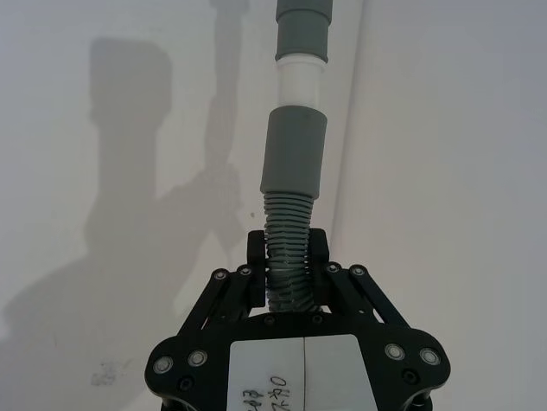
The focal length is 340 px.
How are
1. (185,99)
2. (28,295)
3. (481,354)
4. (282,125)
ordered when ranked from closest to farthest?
(282,125), (28,295), (185,99), (481,354)

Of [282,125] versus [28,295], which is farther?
[28,295]

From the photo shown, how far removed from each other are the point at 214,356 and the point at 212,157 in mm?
183

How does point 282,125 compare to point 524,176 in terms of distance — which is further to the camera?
point 524,176

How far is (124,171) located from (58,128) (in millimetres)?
45

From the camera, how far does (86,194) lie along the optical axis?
8.37 inches

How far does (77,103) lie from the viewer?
0.21 meters

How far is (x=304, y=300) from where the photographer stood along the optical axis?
156 millimetres

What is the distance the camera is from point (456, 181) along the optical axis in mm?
393

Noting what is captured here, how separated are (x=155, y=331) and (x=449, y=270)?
12.30 inches

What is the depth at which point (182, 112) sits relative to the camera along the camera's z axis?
25.0 centimetres

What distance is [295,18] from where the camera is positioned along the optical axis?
0.16m

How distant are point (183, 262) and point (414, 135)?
328 mm

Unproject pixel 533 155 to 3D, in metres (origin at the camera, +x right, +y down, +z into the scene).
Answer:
(0.267, -0.051, 0.344)

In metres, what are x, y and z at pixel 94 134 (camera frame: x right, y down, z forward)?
(-0.113, -0.045, 0.214)

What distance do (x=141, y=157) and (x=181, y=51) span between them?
8.5 centimetres

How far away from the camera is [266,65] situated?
299 mm

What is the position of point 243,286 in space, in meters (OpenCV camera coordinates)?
(-0.013, 0.035, 0.147)

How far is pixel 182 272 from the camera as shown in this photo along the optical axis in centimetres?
25.7

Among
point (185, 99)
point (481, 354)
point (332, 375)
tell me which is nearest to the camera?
point (332, 375)

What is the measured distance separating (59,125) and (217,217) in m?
0.12

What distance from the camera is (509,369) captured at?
321 mm

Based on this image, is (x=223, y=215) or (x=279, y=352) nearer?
(x=279, y=352)
